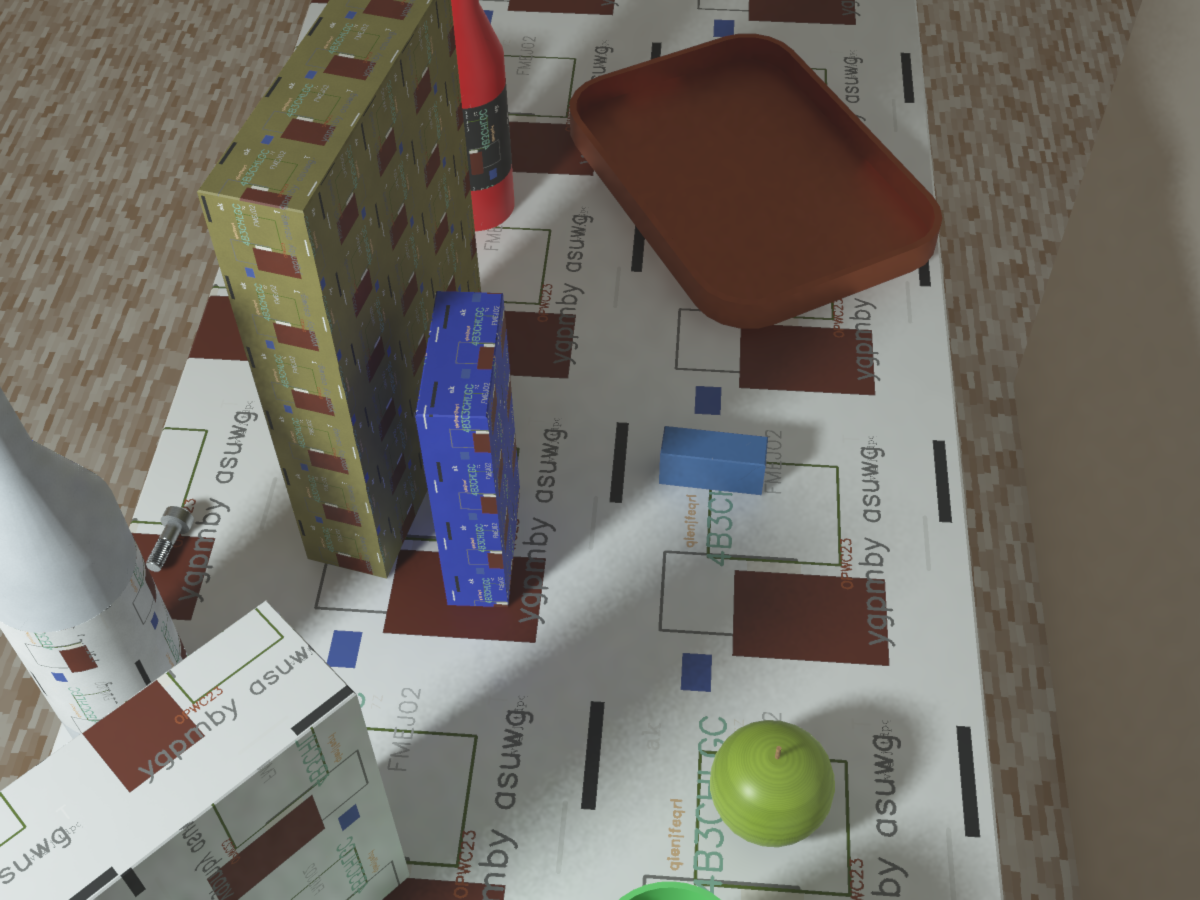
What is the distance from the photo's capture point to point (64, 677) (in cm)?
72.5

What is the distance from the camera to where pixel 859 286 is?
3.384 feet

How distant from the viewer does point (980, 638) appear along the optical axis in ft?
5.967

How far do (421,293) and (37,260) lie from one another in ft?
5.387

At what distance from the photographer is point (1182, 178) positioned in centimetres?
141.1

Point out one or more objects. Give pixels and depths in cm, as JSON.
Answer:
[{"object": "bolt", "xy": [174, 527], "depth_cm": 89.5}]

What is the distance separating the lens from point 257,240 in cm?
67.2

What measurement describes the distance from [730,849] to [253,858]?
0.270 metres

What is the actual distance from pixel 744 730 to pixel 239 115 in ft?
6.527

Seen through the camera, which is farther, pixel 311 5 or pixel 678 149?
pixel 311 5

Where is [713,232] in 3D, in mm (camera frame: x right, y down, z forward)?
(85, -163, 1072)

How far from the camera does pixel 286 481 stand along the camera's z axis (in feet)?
2.726

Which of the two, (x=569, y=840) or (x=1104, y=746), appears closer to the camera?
(x=569, y=840)

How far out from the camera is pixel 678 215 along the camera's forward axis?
1.084 metres

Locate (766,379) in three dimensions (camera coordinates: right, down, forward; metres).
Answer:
(0.115, -0.049, 0.985)

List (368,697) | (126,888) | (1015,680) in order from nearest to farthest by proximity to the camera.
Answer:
(126,888) < (368,697) < (1015,680)

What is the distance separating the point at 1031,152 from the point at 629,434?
1.679 metres

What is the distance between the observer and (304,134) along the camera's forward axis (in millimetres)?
681
